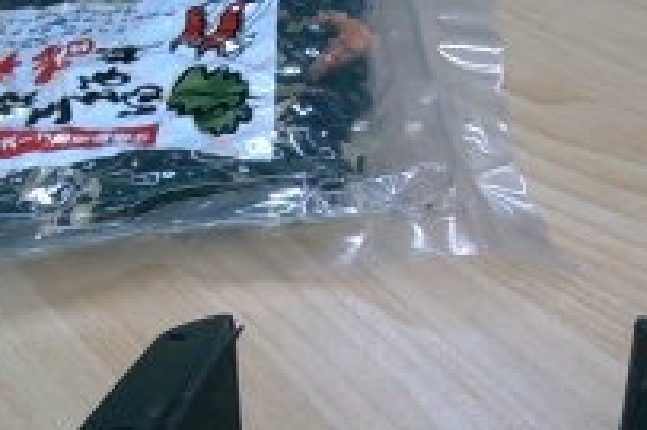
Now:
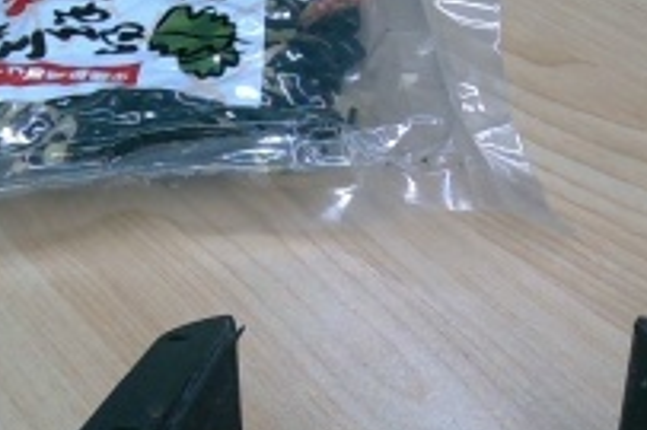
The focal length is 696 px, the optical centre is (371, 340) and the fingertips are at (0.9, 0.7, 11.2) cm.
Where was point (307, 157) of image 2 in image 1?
[317, 208]
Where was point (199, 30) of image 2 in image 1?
[213, 88]
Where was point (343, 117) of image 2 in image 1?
[352, 166]
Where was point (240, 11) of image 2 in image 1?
[252, 68]
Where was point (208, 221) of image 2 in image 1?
[226, 272]
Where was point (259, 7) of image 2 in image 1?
[270, 64]
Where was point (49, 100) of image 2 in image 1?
[75, 163]
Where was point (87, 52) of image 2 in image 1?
[110, 115]
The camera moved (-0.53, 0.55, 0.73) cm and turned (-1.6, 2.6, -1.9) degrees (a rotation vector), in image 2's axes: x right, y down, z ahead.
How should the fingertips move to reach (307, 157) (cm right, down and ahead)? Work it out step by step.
Match in image 1: (317, 208)
Lens distortion: small
Corrected for the turn = (317, 208) rotated by (1.6, -2.6, 1.9) degrees = (289, 185)
Shift in y = 185 - 157 = 28 px
Pixels from centre = 185 - 340 = -155 px
Depth = (focal length * move down - pixels from centre * move ahead) / shift = (696 * 0.55 - (-155) * 0.73) / 28 = (382.8 - (-113.15)) / 28 = 495.95 / 28 = 17.7 cm
Right of the camera = (x - centre x) * depth / focal length = (307 - 371) * 17.7 / 696 = -1.6 cm
Down from the camera = (y - centre y) * depth / focal length = (157 - 340) * 17.7 / 696 = -4.7 cm
From the fingertips = (right, down, depth) - fingertips = (-1.6, -4.7, 17.7) - (0.9, 0.7, 11.2) = (-2.5, -5.4, 6.5) cm
Would closing now pinch that exact spot? no
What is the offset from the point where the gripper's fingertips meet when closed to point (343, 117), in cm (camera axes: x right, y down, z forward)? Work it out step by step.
Match in image 1: (352, 166)
Lens distortion: small
Corrected for the turn = (352, 166) rotated by (1.6, -2.6, 1.9) degrees = (326, 144)
Shift in y = 144 - 117 = 27 px
Pixels from centre = 144 - 340 = -196 px
Depth = (focal length * move down - pixels from centre * move ahead) / shift = (696 * 0.55 - (-196) * 0.73) / 27 = (382.8 - (-143.08)) / 27 = 525.88 / 27 = 19.5 cm
Right of the camera = (x - centre x) * depth / focal length = (343 - 371) * 19.5 / 696 = -0.8 cm
Down from the camera = (y - centre y) * depth / focal length = (117 - 340) * 19.5 / 696 = -6.2 cm
From the fingertips = (right, down, depth) - fingertips = (-0.8, -6.2, 19.5) - (0.9, 0.7, 11.2) = (-1.7, -6.9, 8.3) cm
Would closing now pinch that exact spot? no
